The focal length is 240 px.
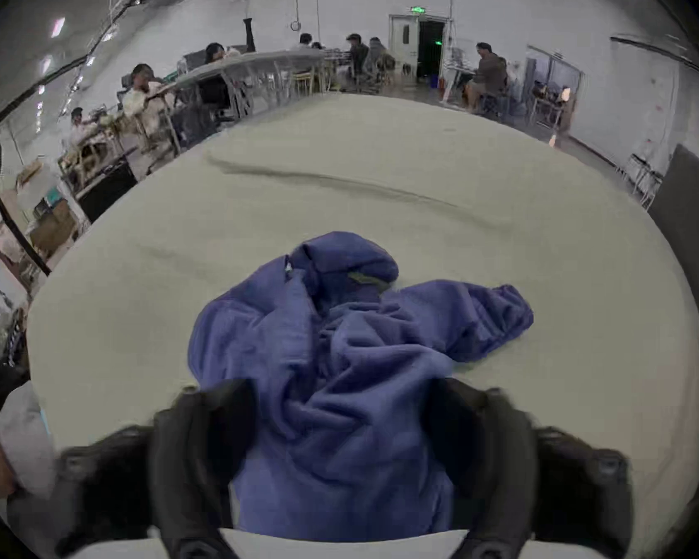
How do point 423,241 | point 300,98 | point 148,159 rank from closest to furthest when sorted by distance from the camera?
point 423,241 → point 300,98 → point 148,159

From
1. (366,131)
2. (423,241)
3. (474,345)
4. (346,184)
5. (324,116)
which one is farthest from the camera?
(324,116)

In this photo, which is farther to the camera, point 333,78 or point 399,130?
point 333,78

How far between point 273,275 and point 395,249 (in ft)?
0.449

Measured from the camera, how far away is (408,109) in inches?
28.50

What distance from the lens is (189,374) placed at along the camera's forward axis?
165mm

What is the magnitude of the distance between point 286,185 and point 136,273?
26.0cm

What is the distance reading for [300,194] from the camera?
1.056ft

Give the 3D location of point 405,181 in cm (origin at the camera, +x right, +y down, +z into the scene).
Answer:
(8.9, -15.3, 34.5)

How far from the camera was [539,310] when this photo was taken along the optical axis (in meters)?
0.205

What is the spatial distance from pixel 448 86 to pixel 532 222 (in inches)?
159.23

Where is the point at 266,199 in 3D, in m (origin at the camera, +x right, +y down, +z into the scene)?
(-0.120, -0.116, 0.316)

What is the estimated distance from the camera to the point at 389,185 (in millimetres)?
338

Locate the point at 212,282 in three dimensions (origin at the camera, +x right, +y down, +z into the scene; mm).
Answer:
(-148, 4, 227)

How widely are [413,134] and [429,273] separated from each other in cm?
45.6

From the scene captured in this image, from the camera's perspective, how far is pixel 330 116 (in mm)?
609

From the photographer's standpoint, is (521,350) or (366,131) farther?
(366,131)

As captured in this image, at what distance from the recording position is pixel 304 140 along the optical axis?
0.464 metres

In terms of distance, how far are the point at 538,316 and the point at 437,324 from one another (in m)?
0.144

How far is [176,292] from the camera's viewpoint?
0.217 m

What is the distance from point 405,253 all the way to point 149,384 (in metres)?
0.295

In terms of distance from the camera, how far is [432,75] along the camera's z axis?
454.8cm

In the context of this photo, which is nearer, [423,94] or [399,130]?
[399,130]
